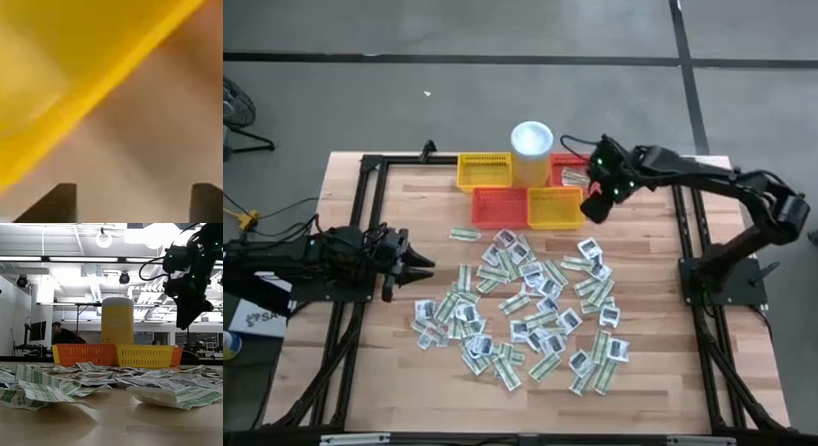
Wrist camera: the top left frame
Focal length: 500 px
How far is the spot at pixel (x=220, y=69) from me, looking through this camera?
8 in.
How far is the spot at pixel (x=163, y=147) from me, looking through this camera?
8 in.
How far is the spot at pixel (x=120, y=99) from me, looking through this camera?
8 in.
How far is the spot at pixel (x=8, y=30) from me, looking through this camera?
8 in.
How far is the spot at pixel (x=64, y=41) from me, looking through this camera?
8 in.
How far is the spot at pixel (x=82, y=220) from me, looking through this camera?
8 in.
